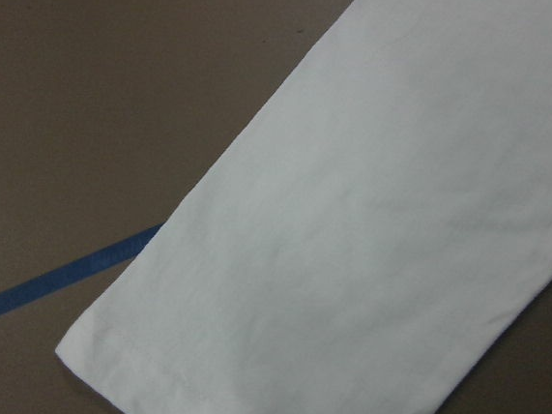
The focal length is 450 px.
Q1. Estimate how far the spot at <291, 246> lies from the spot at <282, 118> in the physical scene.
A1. 68 mm

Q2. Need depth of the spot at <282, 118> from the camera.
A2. 225 mm

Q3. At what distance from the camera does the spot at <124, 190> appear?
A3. 213 mm

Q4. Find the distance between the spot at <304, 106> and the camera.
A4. 228 mm

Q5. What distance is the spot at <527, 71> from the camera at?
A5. 230 mm

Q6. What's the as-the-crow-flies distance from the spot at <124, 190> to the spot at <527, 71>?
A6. 210 mm

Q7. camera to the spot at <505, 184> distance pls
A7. 205 mm

